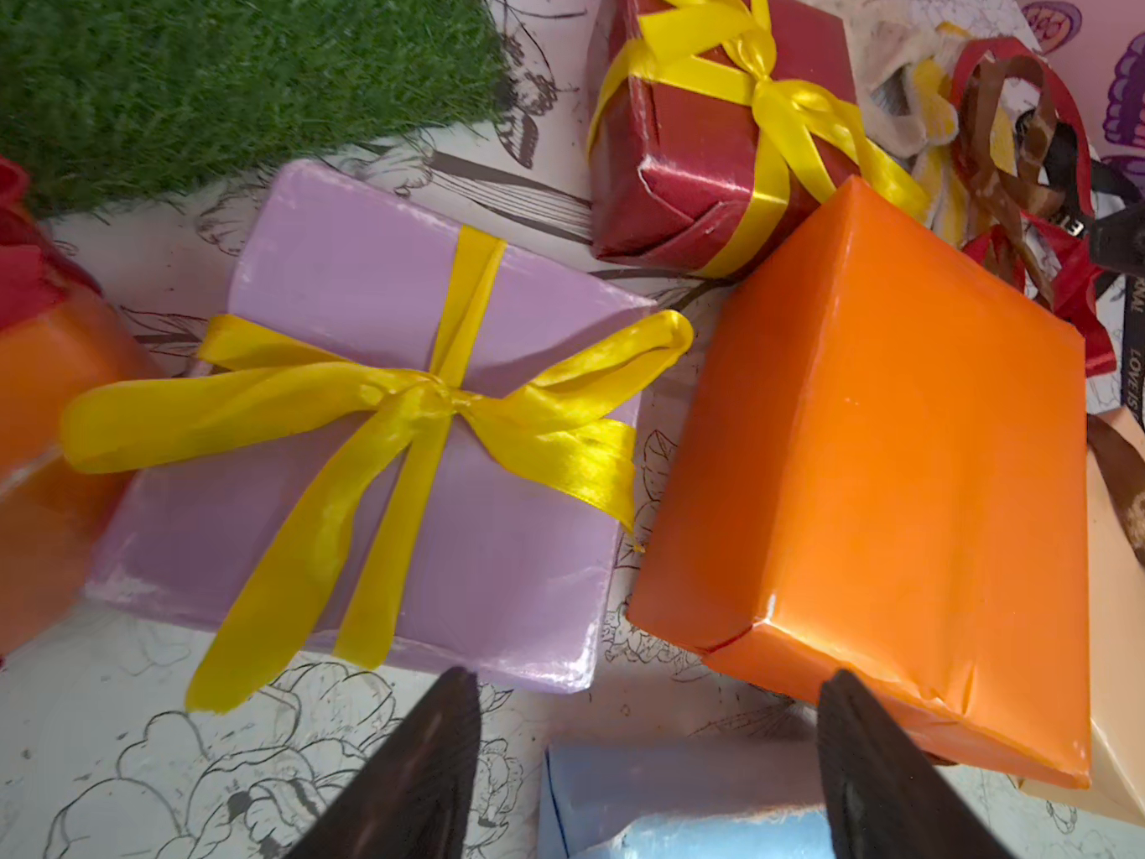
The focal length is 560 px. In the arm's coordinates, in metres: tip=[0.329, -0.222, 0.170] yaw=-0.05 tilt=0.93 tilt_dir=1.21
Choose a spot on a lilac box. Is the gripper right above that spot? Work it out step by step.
Lilac box: at (503, 568)
Spot straight below the gripper: (548, 672)
Offset right in the picture ≈ -0.015 m
Offset up in the picture ≈ 0.027 m
Picture right, in the arm's axes = (cos(yaw), sin(yaw)) = (cos(-0.05), sin(-0.05)) = (0.999, -0.050)
Picture up, in the arm's axes = (-sin(yaw), cos(yaw)) = (0.050, 0.999)
Move = offset right · picture right + offset up · picture up = -0.015 · (0.999, -0.050) + 0.027 · (0.050, 0.999) = (-0.014, 0.028) m
New position = tip + move = (0.329, -0.222) + (-0.014, 0.028) = (0.315, -0.194) m
Length of the move = √((-0.014)² + 0.028²) = 0.031 m
Lined up (within 0.02 m)? 0.031 ≥ 0.02, so no
